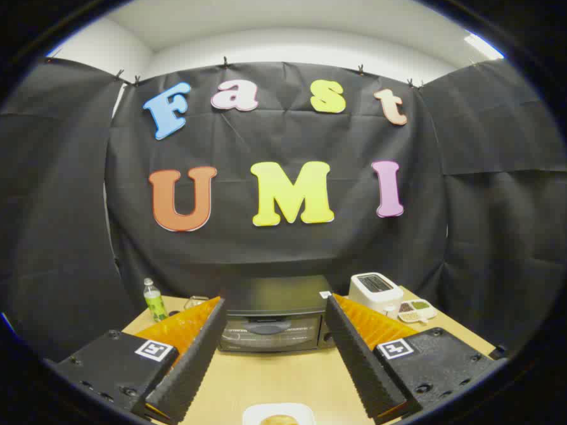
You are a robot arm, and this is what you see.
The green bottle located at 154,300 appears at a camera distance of 510 mm.
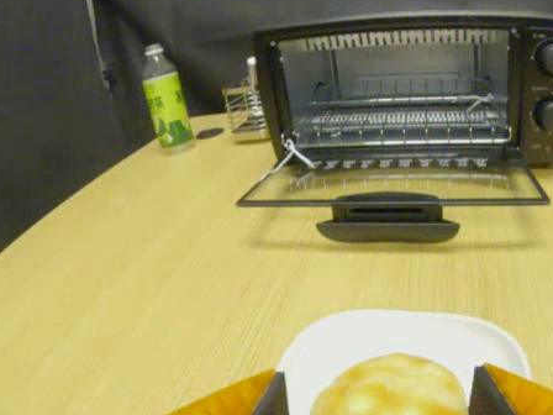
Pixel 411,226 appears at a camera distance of 292 mm.
